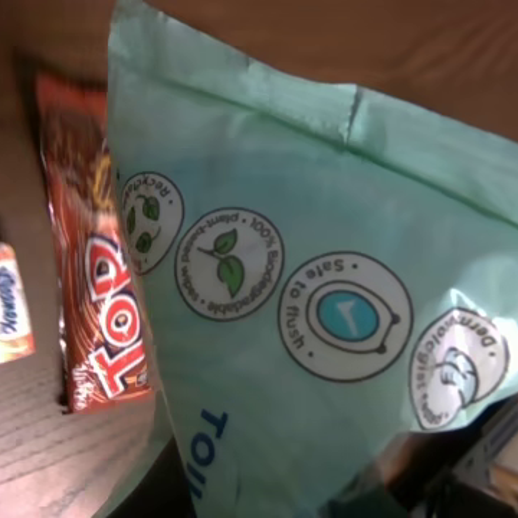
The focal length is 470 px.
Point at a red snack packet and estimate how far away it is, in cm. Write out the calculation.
Pixel: (100, 314)
Edges: (76, 86), (110, 405)
Size in the image = sqrt((110 - 76)^2 + (405 - 86)^2) = 321 px
Actual size ≈ 16.9 cm
Distance from the camera = focal length * actual size / size in the image = 470 * 16.9 / 321 = 24.7 cm
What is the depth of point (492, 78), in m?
0.53
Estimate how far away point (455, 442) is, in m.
0.51
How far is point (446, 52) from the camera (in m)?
0.47
